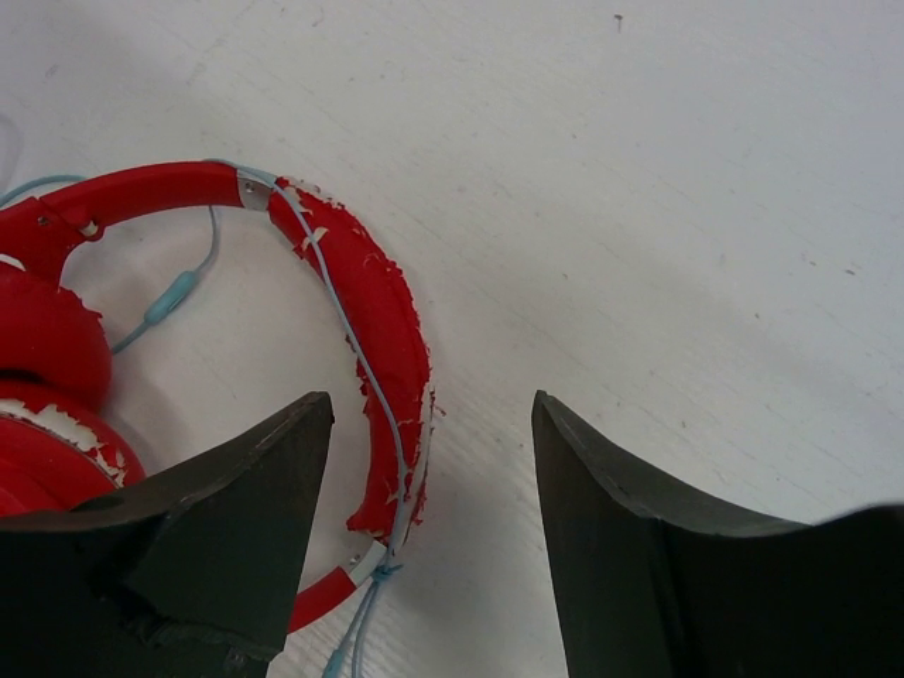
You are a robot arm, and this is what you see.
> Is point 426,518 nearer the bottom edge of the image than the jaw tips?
Yes.
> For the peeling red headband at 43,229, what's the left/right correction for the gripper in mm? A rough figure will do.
Left: 133mm.
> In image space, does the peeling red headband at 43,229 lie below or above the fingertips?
Above.
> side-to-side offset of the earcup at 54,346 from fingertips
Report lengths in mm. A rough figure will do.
Left: 114mm.
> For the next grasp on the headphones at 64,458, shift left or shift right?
Left.
